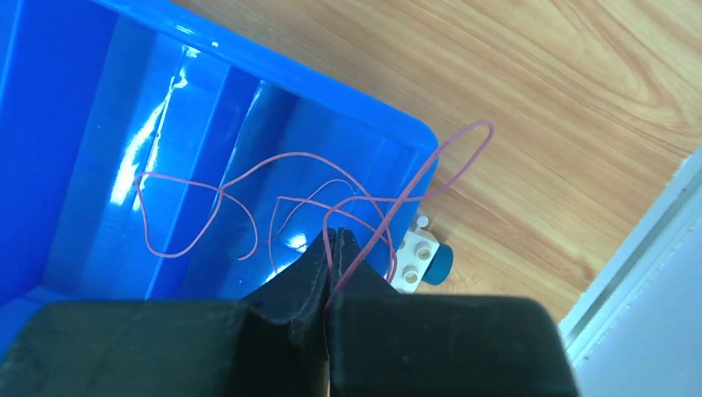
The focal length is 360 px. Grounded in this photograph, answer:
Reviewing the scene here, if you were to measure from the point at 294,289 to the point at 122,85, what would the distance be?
0.18 metres

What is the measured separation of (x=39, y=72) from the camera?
0.532ft

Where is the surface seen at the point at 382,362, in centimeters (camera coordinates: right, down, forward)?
(0.3, 1.4, 3.0)

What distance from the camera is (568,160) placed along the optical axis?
22.7 cm

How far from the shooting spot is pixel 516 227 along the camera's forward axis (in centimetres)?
23.6

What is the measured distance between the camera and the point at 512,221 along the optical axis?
9.25 inches

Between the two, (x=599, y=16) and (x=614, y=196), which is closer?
(x=599, y=16)

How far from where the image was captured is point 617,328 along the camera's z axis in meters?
0.29

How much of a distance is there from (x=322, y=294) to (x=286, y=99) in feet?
0.47

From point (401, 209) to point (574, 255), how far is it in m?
0.17

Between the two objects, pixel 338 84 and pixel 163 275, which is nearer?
pixel 338 84

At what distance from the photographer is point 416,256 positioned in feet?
0.67

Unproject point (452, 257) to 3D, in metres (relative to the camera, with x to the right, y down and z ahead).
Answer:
(0.065, 0.038, 0.221)

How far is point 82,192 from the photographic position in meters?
0.21

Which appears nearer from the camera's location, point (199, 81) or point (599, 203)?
point (199, 81)

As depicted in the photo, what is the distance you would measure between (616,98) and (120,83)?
0.30 m

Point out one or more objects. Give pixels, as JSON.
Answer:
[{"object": "reddish cable", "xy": [482, 124]}]

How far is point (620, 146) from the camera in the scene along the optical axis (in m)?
0.23
